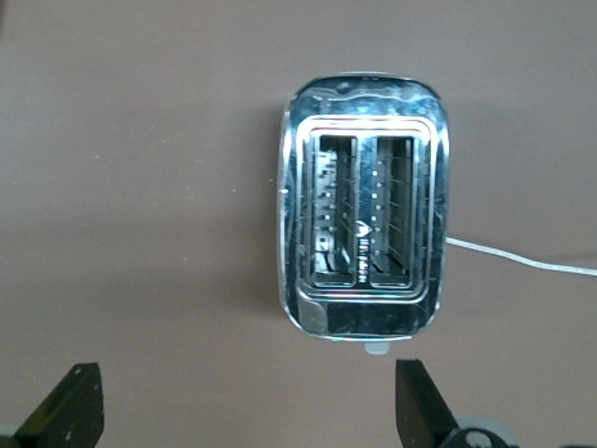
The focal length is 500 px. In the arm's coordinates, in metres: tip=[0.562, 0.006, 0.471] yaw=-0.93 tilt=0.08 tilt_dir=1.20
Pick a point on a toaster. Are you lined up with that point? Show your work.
Toaster: at (366, 206)
Going straight down, the gripper lands at: (281, 237)
Offset right in the image ≈ 0.078 m
Offset up in the image ≈ 0.028 m
Image right, in the arm's axes = (cos(yaw), sin(yaw)) = (cos(-0.93), sin(-0.93)) = (0.598, -0.802)
Image up, in the arm's axes = (-sin(yaw), cos(yaw)) = (0.802, 0.598)
Move = offset right × image right + offset up × image up = 0.078 × (0.598, -0.802) + 0.028 × (0.802, 0.598) = (0.069, -0.046) m
New position = tip + move = (0.562, 0.006) + (0.069, -0.046) = (0.631, -0.040) m
Distance to move = √(0.069² + (-0.046)²) = 0.083 m
Lined up (within 0.02 m)? 0.083 ≥ 0.02, so no
